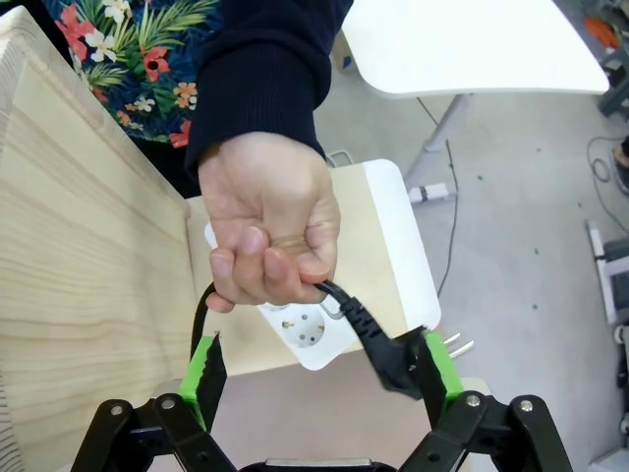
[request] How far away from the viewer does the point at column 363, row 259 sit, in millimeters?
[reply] around 367 mm
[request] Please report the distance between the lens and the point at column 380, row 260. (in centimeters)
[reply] around 36.7 cm
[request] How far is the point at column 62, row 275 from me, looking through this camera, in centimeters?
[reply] around 13.6 cm
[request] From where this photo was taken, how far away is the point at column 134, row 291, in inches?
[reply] around 8.4 in
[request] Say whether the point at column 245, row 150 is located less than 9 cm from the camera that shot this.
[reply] no
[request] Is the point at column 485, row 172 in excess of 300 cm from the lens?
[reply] no
